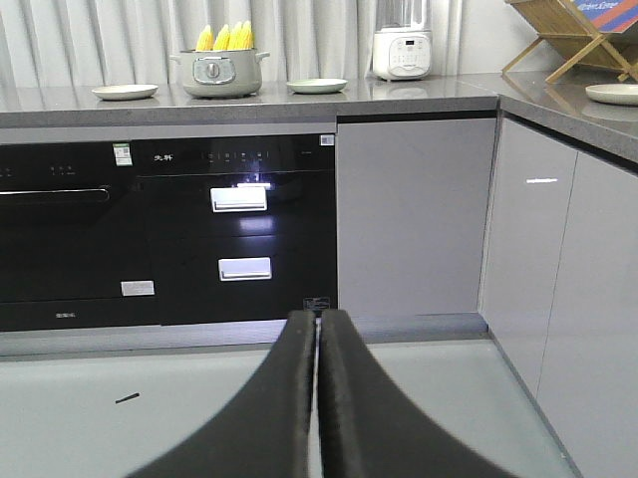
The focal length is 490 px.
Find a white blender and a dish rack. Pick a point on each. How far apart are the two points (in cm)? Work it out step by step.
White blender: at (402, 45), depth ≈ 174.6 cm
Dish rack: at (561, 25), depth ≈ 159.4 cm
Offset across the image ≈ 48.5 cm
Depth offset = 174.6 − 159.4 = 15.2 cm
Total distance = √(offset across the image² + depth offset²) = √(48.5² + 15.2²) = 50.8 cm
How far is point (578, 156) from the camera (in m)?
1.006
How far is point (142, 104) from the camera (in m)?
1.457
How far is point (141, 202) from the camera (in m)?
1.503
